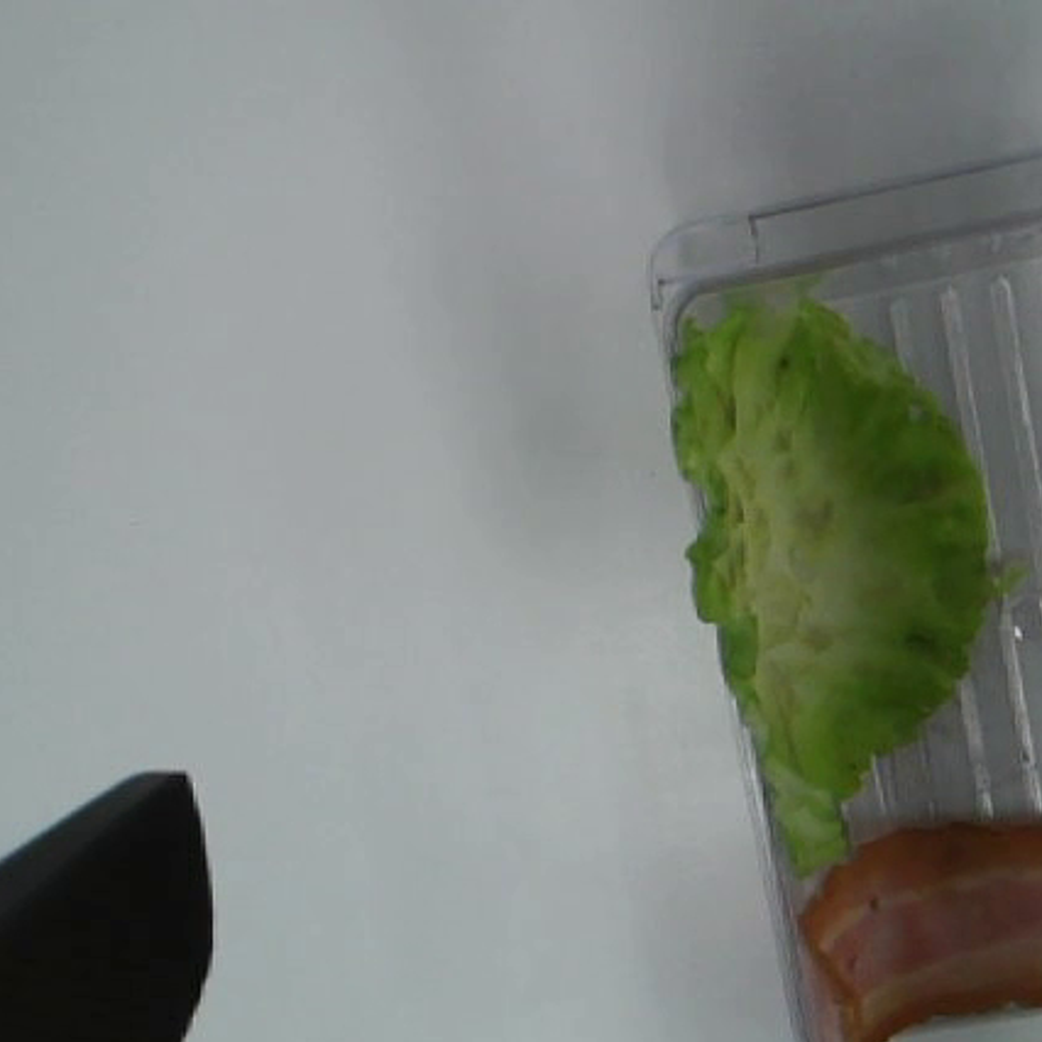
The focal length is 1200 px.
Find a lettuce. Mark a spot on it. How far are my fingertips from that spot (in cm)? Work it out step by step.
Where the fingertips would meet: at (652, 850), depth ~ 12.1 cm
Lettuce: at (845, 585), depth ~ 26.4 cm
Forward = object depth - fingertip depth = 26.4 - 12.1 = 14.3 cm
Right of the fingertips ~ 4.2 cm
Down from the fingertips ~ -2.0 cm
Total distance = sqrt(forward**2 + right**2 + down**2) = sqrt(14.3**2 + 4.2**2 + (-2.0)**2) = 15.0 cm
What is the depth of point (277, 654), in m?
0.283
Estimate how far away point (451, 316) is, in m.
0.272
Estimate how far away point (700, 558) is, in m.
0.195
